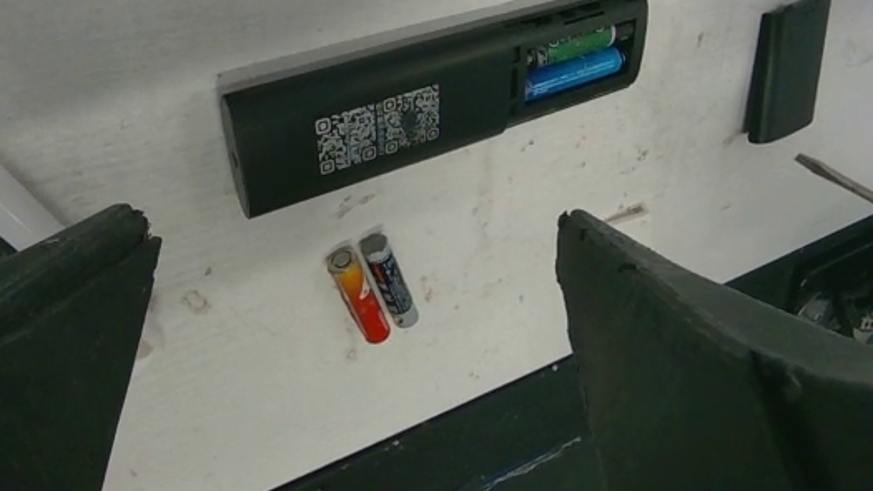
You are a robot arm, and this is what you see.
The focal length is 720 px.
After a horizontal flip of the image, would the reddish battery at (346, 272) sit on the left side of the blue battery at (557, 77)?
No.
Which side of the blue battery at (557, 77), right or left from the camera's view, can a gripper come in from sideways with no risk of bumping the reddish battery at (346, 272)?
Right.
